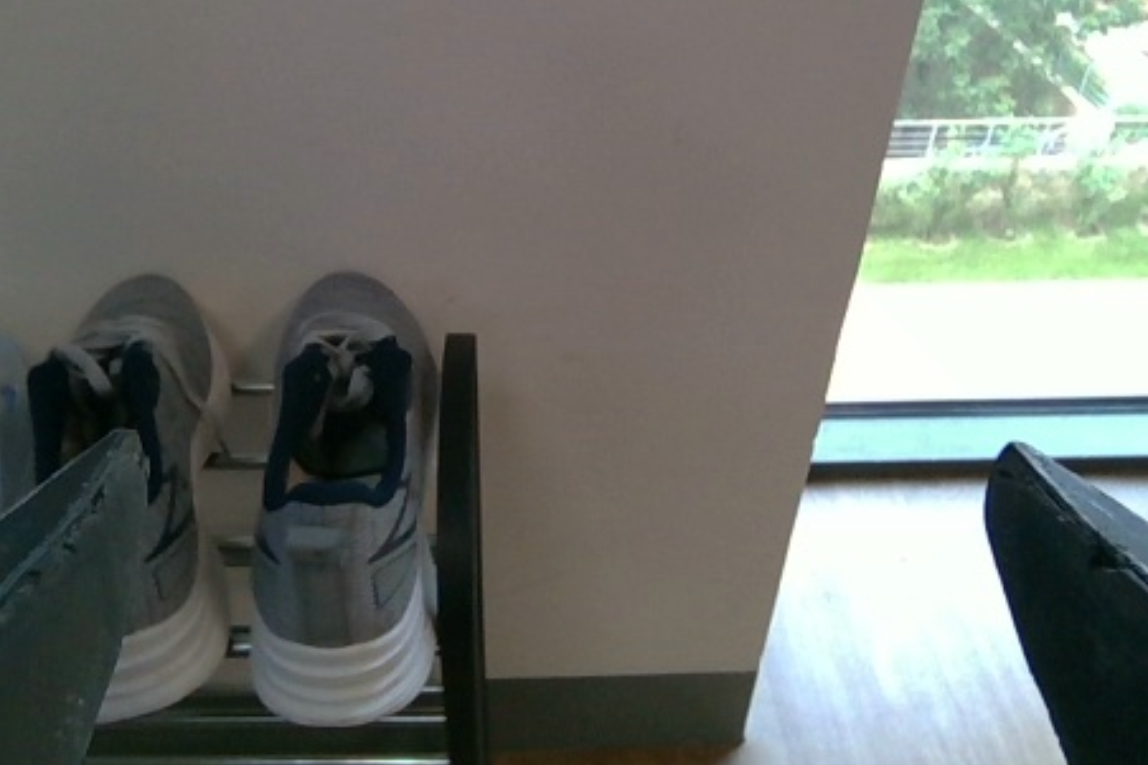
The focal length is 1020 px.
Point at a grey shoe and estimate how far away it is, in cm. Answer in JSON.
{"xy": [341, 545], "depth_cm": 45.9}
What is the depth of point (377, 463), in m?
0.49
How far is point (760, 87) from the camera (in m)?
0.55
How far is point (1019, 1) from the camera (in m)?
1.03
